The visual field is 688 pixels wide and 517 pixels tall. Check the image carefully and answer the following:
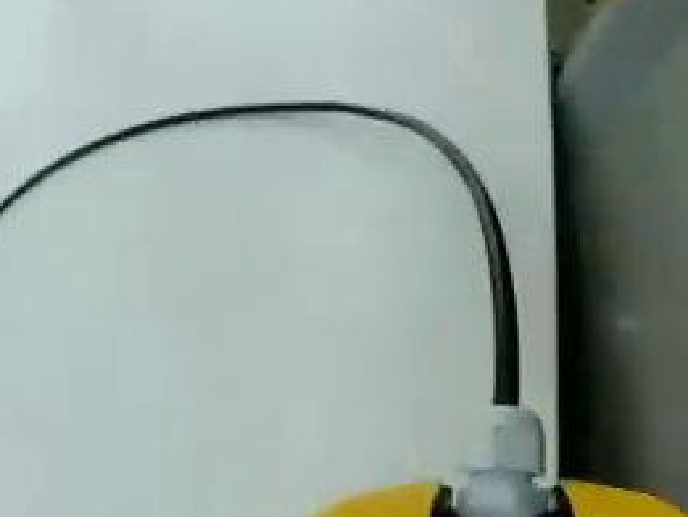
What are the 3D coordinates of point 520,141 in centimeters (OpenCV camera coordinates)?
(9.3, -6.3, 28.3)

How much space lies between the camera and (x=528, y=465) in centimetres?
10.9

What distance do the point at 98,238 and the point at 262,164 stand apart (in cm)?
12.1

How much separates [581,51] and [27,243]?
0.389 m

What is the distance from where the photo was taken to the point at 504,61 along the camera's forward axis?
313mm

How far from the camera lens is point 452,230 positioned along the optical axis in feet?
0.885

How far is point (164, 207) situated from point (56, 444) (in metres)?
0.156

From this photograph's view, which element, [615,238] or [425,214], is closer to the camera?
[615,238]

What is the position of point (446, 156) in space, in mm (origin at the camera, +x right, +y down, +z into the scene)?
(54, -54, 291)

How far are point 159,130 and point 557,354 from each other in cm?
29.4

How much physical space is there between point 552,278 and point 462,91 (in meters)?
0.130

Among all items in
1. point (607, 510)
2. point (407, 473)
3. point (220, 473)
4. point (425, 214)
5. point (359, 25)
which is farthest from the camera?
point (359, 25)

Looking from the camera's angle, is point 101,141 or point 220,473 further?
point 101,141

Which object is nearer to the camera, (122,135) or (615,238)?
(615,238)

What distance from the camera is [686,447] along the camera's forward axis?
168 mm

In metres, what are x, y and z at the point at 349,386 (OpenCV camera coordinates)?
(0.001, 0.057, 0.249)

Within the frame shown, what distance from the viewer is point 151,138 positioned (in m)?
0.368

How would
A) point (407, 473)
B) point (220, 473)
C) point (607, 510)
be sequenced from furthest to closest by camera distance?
1. point (220, 473)
2. point (407, 473)
3. point (607, 510)

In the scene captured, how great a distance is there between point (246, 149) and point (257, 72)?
0.068 meters

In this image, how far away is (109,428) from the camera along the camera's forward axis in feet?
0.905

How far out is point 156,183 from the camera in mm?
345

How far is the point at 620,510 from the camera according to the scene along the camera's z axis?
3.26 inches

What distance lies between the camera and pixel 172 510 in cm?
24.6
